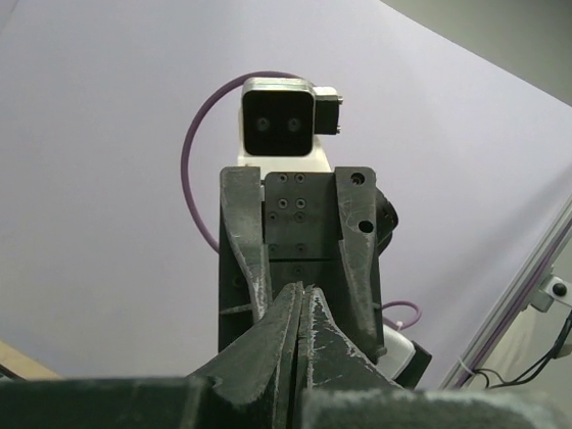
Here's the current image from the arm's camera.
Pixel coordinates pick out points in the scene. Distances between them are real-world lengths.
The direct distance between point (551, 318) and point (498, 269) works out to 5 inches.
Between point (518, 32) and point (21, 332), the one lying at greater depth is point (518, 32).
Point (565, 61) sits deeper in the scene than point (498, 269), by 51 inches.
